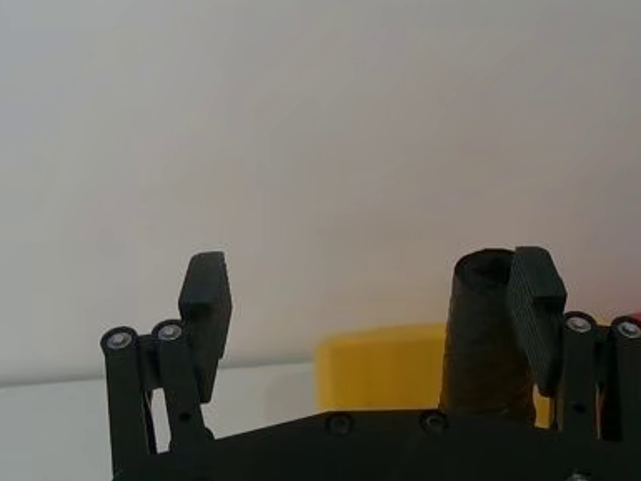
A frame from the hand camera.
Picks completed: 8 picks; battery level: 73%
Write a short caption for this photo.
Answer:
Black gripper near a dark cylinder
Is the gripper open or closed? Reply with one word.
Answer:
Open
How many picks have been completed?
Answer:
8 picks have been completed.
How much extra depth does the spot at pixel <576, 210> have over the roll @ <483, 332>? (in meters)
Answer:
My estimate is 0.144 meters.
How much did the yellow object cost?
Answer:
I can't tell its price from the photo.
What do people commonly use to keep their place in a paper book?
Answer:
A bookmark
